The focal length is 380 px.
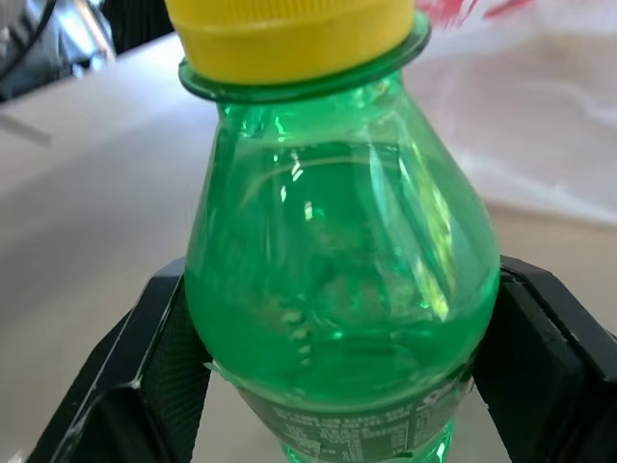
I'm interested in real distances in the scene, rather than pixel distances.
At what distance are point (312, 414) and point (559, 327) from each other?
44 millimetres

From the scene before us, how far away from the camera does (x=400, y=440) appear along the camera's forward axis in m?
0.071

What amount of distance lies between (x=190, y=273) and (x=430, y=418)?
0.051m

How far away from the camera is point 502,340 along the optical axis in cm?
7.1

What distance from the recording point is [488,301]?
6.4 centimetres

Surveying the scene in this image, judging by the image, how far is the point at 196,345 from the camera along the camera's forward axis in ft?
0.237

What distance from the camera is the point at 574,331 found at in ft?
0.199

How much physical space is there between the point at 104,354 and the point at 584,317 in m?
0.079

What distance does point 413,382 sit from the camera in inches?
2.39

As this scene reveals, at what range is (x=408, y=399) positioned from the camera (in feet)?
0.203

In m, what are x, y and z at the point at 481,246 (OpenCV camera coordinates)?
(0.030, 0.002, 0.064)

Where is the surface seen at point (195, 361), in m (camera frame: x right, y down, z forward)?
(-0.020, 0.024, 0.072)

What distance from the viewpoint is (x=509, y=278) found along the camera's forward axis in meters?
0.072

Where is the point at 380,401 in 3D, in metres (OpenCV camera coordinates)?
(0.013, 0.027, 0.061)

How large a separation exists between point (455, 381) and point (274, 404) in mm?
31

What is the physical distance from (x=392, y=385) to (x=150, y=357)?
39 millimetres

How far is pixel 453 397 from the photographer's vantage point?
0.070m
